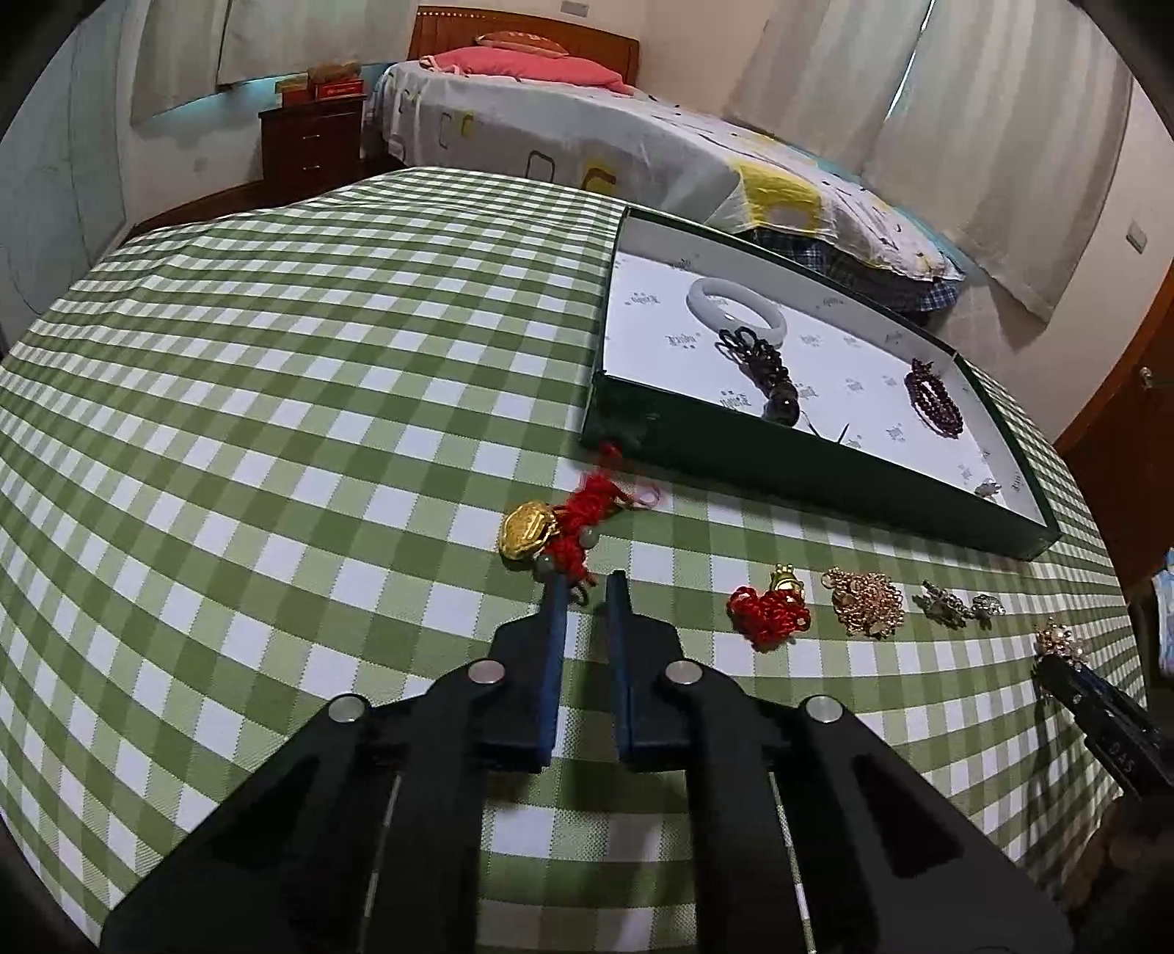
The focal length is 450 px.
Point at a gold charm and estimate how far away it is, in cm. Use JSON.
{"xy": [532, 525], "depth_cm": 13.6}
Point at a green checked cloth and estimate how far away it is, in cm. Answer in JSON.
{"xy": [271, 435], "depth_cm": 14.0}
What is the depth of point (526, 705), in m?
0.071
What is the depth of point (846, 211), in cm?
59.8
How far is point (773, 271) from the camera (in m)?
0.296
